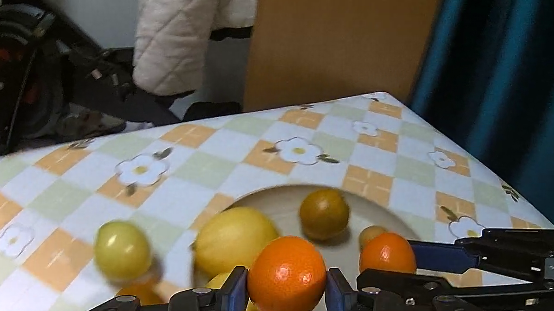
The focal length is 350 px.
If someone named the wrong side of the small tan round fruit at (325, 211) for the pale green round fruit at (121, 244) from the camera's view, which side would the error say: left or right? right
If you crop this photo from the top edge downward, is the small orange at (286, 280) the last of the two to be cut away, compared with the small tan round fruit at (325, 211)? yes
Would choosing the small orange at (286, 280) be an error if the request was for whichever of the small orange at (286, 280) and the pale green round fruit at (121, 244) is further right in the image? no
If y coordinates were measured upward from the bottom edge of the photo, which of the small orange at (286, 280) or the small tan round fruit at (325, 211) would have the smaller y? the small orange
